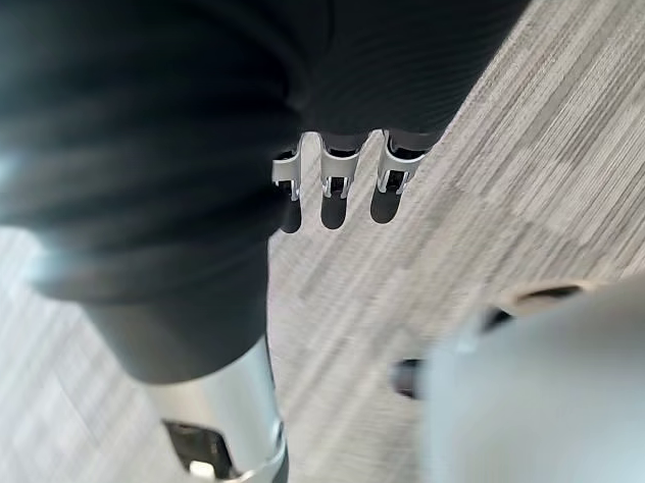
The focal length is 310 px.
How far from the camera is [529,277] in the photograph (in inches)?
20.02

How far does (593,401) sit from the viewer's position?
14.7 cm

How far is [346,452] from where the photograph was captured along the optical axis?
534 mm

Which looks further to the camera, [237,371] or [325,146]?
[325,146]

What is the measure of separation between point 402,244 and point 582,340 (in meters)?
0.423

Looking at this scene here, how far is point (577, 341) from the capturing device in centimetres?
16.2

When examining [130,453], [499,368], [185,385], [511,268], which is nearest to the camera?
[185,385]

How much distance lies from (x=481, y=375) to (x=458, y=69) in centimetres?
17.8

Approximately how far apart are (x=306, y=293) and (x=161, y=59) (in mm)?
595

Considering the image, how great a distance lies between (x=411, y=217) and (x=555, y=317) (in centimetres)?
42.2

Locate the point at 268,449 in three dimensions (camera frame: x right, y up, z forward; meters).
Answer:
(-0.014, -0.053, 0.076)

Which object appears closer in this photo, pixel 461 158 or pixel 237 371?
pixel 237 371

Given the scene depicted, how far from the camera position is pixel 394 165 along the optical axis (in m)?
0.141

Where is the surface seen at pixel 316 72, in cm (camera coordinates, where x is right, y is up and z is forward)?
(-0.1, 3.5, 6.6)

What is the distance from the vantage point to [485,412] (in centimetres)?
17.5

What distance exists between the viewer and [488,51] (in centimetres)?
7.2

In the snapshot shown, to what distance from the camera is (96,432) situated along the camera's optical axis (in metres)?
0.736

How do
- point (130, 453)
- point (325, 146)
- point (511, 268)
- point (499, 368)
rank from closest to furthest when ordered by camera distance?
point (325, 146) → point (499, 368) → point (511, 268) → point (130, 453)

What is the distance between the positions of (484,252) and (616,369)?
16.32 inches

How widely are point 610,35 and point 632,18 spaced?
4.9cm

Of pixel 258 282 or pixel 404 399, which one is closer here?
pixel 258 282

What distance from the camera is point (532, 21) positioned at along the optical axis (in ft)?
1.954

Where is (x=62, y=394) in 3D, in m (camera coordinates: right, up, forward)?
(-0.715, -0.423, 0.804)
